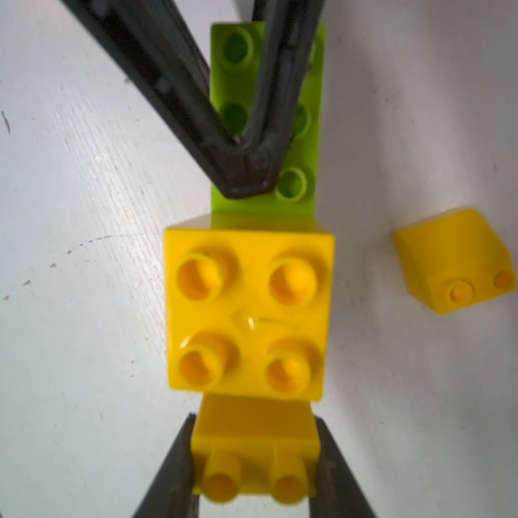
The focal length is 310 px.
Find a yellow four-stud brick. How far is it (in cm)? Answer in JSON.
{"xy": [249, 312], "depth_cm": 6.6}
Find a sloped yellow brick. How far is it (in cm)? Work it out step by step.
Pixel: (452, 259)
Edges: (441, 214), (470, 305)
Size in pixels = sqrt((470 - 441)**2 + (305 - 214)**2) = 96 px
Physical size ~ 4.0 cm
Depth = focal length * physical size / size in pixels = 310 * 4.0 / 96 = 12.9 cm
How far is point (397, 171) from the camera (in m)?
0.143
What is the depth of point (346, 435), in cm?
16.7
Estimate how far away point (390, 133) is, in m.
0.140
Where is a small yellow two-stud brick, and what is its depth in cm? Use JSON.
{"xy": [253, 438], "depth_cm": 7.5}
